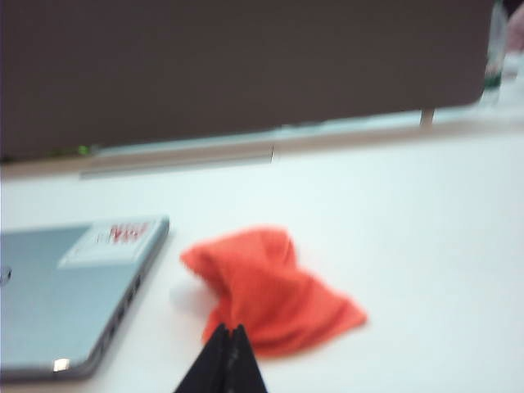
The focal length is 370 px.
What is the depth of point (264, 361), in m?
0.280
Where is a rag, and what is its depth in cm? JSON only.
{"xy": [270, 295], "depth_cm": 29.1}
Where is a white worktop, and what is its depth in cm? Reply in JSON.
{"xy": [426, 237], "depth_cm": 39.9}
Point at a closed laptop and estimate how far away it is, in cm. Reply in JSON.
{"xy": [74, 295], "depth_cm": 35.0}
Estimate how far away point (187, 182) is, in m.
0.625
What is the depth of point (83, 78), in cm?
75.9
